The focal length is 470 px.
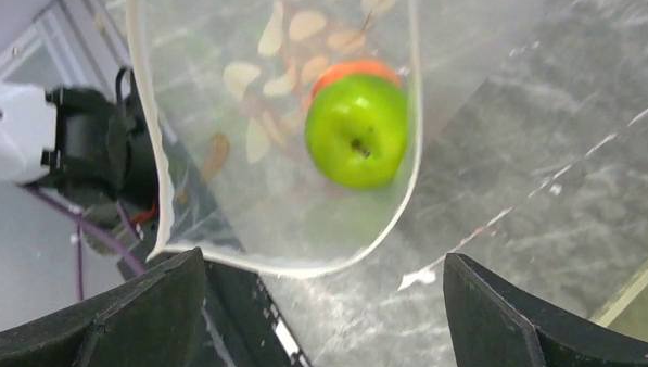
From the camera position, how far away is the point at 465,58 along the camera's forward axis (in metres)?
0.42

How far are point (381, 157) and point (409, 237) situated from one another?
12.3 centimetres

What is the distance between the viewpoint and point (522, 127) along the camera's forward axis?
1.285ft

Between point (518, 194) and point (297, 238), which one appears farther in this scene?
point (297, 238)

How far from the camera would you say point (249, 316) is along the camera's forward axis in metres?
0.44

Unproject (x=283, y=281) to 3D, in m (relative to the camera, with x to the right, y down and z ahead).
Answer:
(-0.037, 0.091, 0.435)

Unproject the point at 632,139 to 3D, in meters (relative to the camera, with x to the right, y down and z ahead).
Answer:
(0.243, -0.035, 0.361)

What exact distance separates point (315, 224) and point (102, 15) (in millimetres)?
385

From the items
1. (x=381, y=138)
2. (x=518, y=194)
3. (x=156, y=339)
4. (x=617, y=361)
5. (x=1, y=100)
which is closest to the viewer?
(x=617, y=361)

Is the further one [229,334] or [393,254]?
[229,334]

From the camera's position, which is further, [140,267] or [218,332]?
[140,267]

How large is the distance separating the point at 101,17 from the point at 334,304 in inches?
17.54

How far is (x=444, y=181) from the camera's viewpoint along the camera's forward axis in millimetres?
404

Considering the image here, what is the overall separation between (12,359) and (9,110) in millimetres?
329

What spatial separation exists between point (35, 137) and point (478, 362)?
0.35 metres

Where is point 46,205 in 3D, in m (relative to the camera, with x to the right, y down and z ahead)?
(-0.315, 0.026, 0.543)

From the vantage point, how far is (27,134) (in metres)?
0.34

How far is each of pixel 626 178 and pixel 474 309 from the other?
319mm

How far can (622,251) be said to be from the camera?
13.66 inches

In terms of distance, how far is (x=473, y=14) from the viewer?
16.81 inches

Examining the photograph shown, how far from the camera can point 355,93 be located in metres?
0.30

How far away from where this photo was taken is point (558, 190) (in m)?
0.37

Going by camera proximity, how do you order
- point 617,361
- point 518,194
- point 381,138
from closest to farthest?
1. point 617,361
2. point 381,138
3. point 518,194
